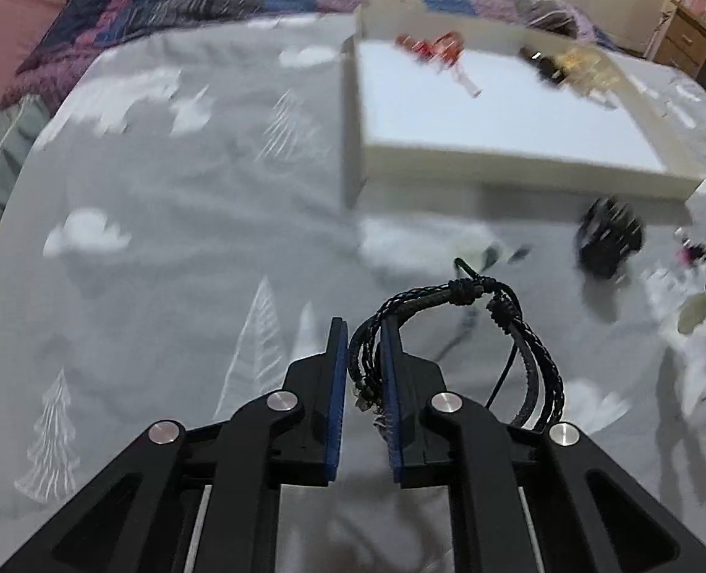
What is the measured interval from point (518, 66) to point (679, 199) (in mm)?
228

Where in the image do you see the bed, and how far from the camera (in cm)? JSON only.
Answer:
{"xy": [165, 188], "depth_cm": 23.8}

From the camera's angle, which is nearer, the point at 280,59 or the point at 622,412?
the point at 622,412

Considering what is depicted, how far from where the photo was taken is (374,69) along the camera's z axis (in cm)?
31.7

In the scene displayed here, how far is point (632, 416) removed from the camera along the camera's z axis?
0.176m

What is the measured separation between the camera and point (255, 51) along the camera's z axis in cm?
32.6

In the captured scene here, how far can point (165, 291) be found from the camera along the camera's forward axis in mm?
203

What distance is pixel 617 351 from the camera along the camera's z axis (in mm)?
196

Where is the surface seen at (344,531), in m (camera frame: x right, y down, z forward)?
(-0.005, 0.116, 0.152)

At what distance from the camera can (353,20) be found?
371 mm

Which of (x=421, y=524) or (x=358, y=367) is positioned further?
(x=421, y=524)

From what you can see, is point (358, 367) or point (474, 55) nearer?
point (358, 367)

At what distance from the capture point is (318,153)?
260mm

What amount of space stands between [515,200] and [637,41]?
3.247 meters

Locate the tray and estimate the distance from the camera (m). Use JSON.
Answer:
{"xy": [512, 133], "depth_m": 0.285}

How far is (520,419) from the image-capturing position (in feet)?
0.399

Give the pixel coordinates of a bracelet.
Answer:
(487, 336)

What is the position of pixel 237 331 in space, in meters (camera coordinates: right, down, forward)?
(-0.061, 0.025, 0.196)

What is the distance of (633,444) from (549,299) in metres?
0.110

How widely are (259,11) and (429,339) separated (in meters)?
1.081
